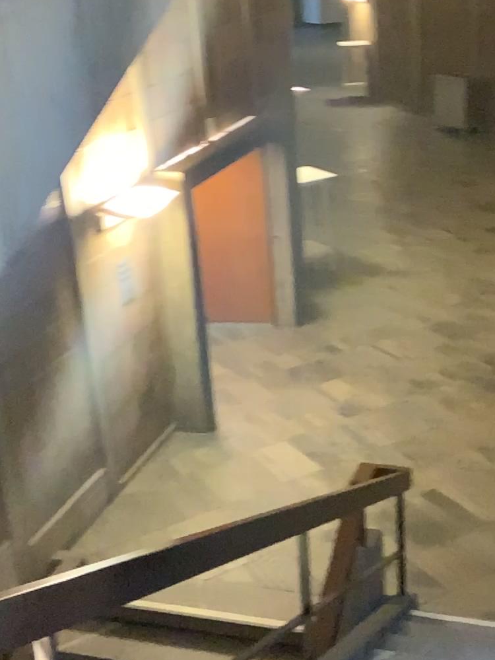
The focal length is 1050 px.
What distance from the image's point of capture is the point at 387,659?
4865mm

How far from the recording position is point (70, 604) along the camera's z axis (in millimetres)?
2485

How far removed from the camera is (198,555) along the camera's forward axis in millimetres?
2996

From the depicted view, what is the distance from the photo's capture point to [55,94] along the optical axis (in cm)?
265

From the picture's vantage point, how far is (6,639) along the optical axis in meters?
2.20
